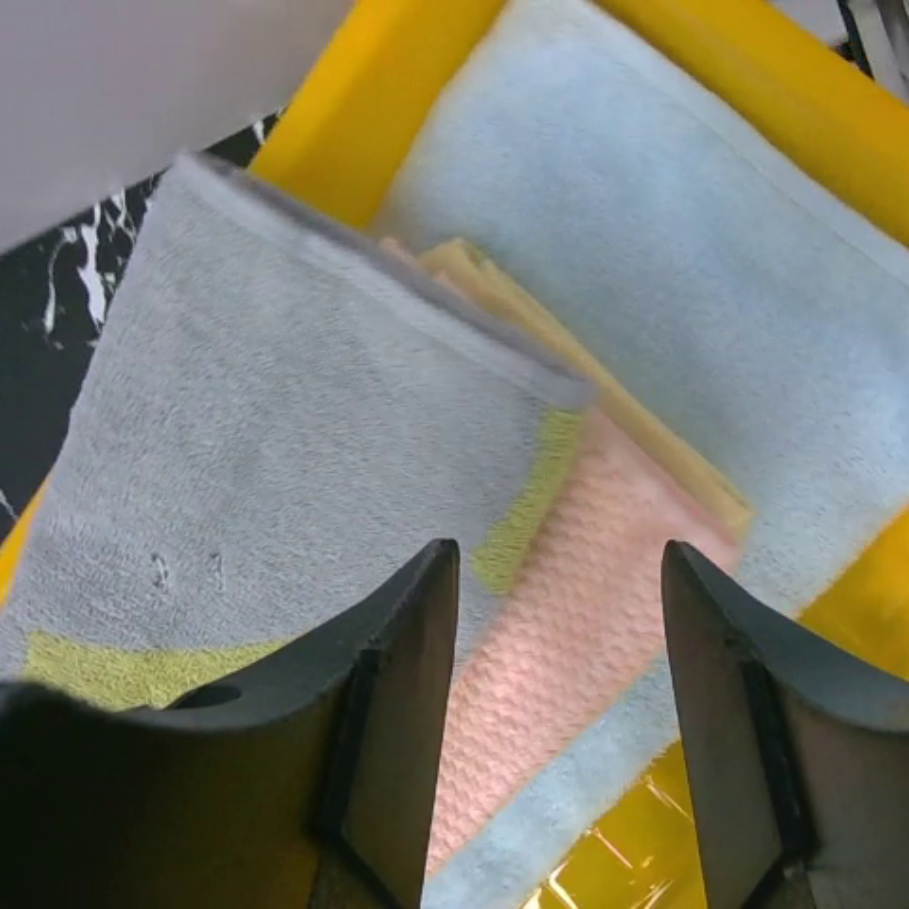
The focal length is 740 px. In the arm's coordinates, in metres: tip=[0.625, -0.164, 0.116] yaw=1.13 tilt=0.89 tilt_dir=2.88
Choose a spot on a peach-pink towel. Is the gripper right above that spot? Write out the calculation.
Peach-pink towel: at (561, 644)
Spot straight below the gripper: (593, 540)
Gap right in the image ~ -0.008 m
Gap up in the image ~ -0.026 m
Image right, in the arm's axes = (cos(yaw), sin(yaw)) = (cos(1.13), sin(1.13)) = (0.427, 0.904)
Image up, in the arm's axes = (-sin(yaw), cos(yaw)) = (-0.904, 0.427)
Move = gap right * image right + gap up * image up = -0.008 * (0.427, 0.904) + (-0.026) * (-0.904, 0.427) = (0.020, -0.018) m
Goal = tip + move = (0.625, -0.164) + (0.020, -0.018) = (0.645, -0.182) m
Distance to move = sqrt(0.020**2 + (-0.018)**2) = 0.027 m
Lined up (within 0.02 m)? 0.027 >= 0.02, so no
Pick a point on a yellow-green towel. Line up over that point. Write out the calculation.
Yellow-green towel: at (116, 663)
Spot straight below the gripper: (593, 540)
Gap right in the image ~ -0.138 m
Gap up in the image ~ -0.036 m
Image right, in the arm's axes = (cos(yaw), sin(yaw)) = (cos(1.13), sin(1.13)) = (0.427, 0.904)
Image up, in the arm's axes = (-sin(yaw), cos(yaw)) = (-0.904, 0.427)
Move = gap right * image right + gap up * image up = -0.138 * (0.427, 0.904) + (-0.036) * (-0.904, 0.427) = (-0.026, -0.140) m
Goal = tip + move = (0.625, -0.164) + (-0.026, -0.140) = (0.599, -0.304) m
Distance to move = sqrt((-0.026)**2 + (-0.140)**2) = 0.142 m
Already lined up (within 0.02 m)? 0.142 >= 0.02, so no
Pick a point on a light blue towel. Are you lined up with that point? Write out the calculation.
Light blue towel: at (750, 322)
Spot straight below the gripper: (593, 540)
Gap right in the image ~ 0.039 m
Gap up in the image ~ 0.058 m
Image right, in the arm's axes = (cos(yaw), sin(yaw)) = (cos(1.13), sin(1.13)) = (0.427, 0.904)
Image up, in the arm's axes = (-sin(yaw), cos(yaw)) = (-0.904, 0.427)
Move = gap right * image right + gap up * image up = 0.039 * (0.427, 0.904) + 0.058 * (-0.904, 0.427) = (-0.036, 0.060) m
Goal = tip + move = (0.625, -0.164) + (-0.036, 0.060) = (0.589, -0.104) m
Distance to move = sqrt((-0.036)**2 + 0.060**2) = 0.070 m
Lined up (within 0.02 m)? 0.070 >= 0.02, so no
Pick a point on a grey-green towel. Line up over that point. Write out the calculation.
Grey-green towel: at (277, 455)
Spot straight below the gripper: (593, 540)
Gap right in the image ~ -0.084 m
Gap up in the image ~ 0.022 m
Image right, in the arm's axes = (cos(yaw), sin(yaw)) = (cos(1.13), sin(1.13)) = (0.427, 0.904)
Image up, in the arm's axes = (-sin(yaw), cos(yaw)) = (-0.904, 0.427)
Move = gap right * image right + gap up * image up = -0.084 * (0.427, 0.904) + 0.022 * (-0.904, 0.427) = (-0.056, -0.067) m
Goal = tip + move = (0.625, -0.164) + (-0.056, -0.067) = (0.569, -0.231) m
Distance to move = sqrt((-0.056)**2 + (-0.067)**2) = 0.087 m
Already lined up (within 0.02 m)? 0.087 >= 0.02, so no
